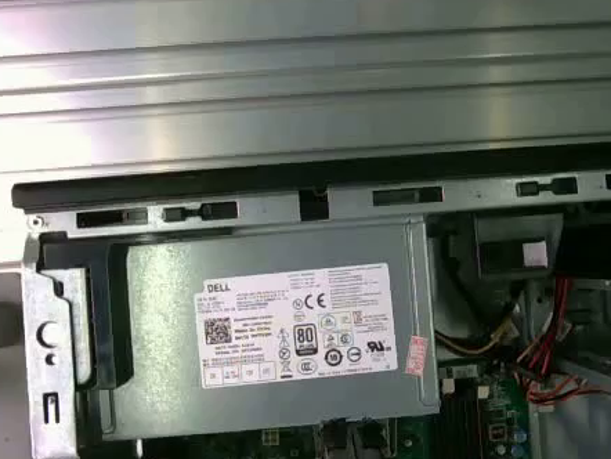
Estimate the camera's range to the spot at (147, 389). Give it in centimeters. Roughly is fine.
21 cm.

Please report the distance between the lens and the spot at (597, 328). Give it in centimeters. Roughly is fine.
36 cm.

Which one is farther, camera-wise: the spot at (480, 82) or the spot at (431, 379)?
The spot at (480, 82).

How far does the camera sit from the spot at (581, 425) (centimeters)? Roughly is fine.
36 cm.

